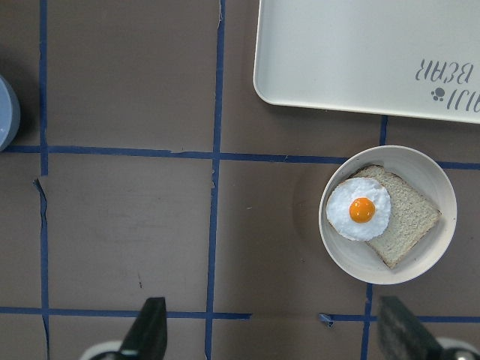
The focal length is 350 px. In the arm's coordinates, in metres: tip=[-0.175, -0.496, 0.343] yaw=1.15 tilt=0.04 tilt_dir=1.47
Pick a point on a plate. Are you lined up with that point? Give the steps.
Plate: at (435, 181)
Spot straight below the gripper: (241, 198)
Gap right in the image: about 0.278 m
Gap up in the image: about 0.025 m
Image right, in the arm's axes = (cos(yaw), sin(yaw)) = (cos(1.15), sin(1.15)) = (0.408, 0.913)
Image up, in the arm's axes = (-sin(yaw), cos(yaw)) = (-0.913, 0.408)
Move = gap right * image right + gap up * image up = 0.278 * (0.408, 0.913) + 0.025 * (-0.913, 0.408) = (0.091, 0.264) m
Goal = tip + move = (-0.175, -0.496) + (0.091, 0.264) = (-0.084, -0.232) m
Distance to move = sqrt(0.091^2 + 0.264^2) = 0.279 m
Lined up (within 0.02 m)? 0.279 >= 0.02, so no
